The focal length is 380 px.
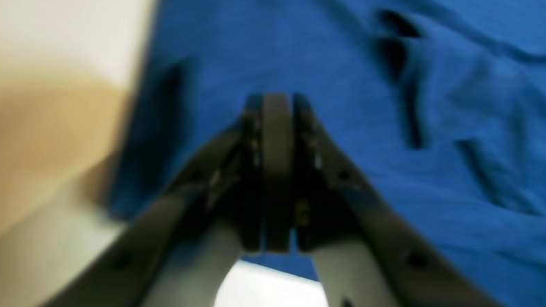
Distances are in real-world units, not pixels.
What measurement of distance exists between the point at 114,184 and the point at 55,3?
0.247ft

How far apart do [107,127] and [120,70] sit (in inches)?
0.97

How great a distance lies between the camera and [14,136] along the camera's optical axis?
13.6 cm

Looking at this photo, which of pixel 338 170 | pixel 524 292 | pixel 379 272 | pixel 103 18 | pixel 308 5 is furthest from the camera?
pixel 524 292

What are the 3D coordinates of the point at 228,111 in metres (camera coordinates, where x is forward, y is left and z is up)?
(0.173, 0.021, 0.020)

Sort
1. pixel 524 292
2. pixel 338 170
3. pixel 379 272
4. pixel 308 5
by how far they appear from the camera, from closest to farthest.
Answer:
pixel 379 272, pixel 338 170, pixel 308 5, pixel 524 292

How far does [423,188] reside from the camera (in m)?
0.22

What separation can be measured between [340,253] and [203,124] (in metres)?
0.10

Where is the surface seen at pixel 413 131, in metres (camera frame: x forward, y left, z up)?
(0.230, -0.086, 0.014)

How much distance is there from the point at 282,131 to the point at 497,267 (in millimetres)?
220

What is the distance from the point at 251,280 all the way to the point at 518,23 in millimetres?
295

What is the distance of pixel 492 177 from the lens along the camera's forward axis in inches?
10.00

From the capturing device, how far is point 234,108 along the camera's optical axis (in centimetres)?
17.4

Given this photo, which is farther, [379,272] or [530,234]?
[530,234]

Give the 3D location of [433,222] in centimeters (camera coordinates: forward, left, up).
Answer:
(21.9, -9.3, -4.0)

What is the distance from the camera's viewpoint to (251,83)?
18.2 centimetres

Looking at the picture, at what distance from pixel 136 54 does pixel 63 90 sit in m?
0.03

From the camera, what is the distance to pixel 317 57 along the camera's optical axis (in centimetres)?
20.3

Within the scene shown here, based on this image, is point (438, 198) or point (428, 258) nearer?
point (428, 258)

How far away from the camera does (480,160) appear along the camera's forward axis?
250mm

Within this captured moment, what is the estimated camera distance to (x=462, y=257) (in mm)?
234

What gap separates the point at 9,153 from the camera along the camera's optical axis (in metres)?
0.14

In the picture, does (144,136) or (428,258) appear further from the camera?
(144,136)
